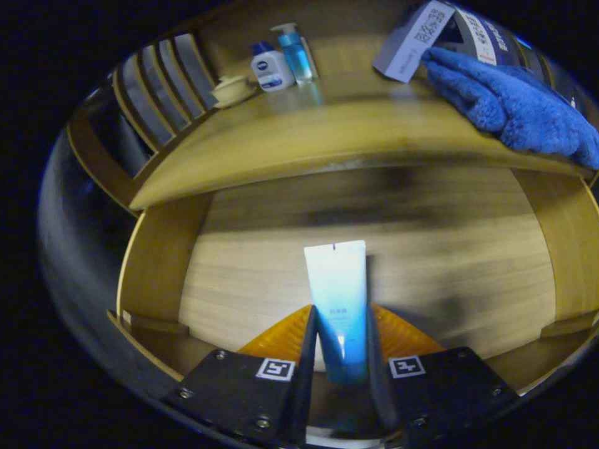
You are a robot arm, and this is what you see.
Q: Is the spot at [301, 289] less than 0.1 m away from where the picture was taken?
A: no
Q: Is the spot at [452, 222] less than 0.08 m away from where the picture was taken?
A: no
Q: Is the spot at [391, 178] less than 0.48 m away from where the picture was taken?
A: yes
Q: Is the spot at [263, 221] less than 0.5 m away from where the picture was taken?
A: yes
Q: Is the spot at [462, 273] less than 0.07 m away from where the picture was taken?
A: no
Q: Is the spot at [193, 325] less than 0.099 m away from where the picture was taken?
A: no
